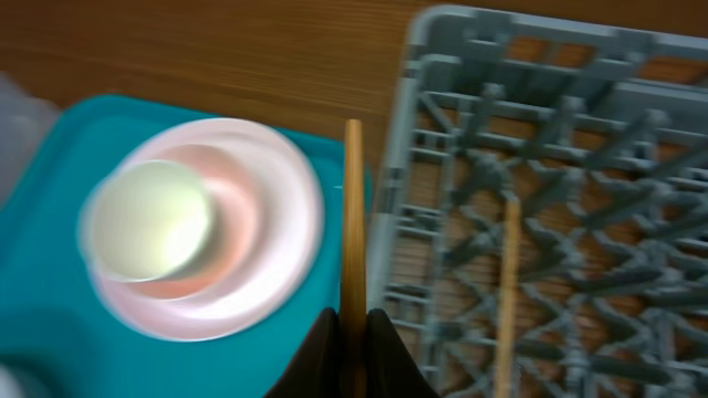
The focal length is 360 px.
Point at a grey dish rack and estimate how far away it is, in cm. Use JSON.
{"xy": [468, 86], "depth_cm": 31.6}
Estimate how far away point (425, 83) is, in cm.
31.0
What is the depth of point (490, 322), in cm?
26.7
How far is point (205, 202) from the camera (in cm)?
21.5
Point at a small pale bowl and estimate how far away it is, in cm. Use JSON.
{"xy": [151, 216], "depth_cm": 21.5}
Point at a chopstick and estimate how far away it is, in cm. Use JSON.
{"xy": [512, 211], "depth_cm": 28.6}
